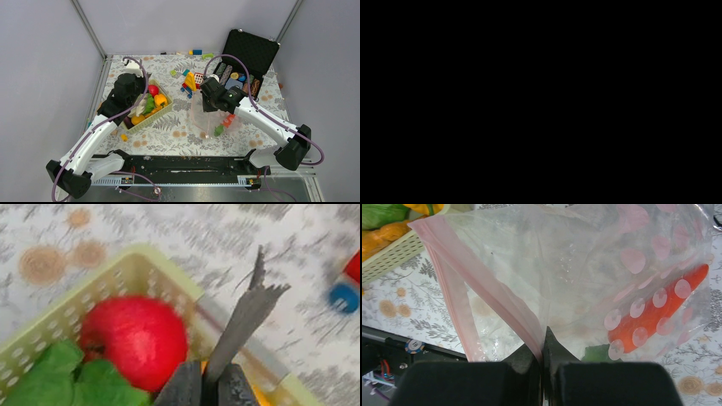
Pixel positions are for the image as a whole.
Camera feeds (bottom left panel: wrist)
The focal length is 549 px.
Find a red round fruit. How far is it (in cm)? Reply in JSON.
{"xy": [135, 340], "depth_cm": 36.9}
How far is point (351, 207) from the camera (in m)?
0.521
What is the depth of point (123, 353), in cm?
36.8
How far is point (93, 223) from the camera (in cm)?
49.0
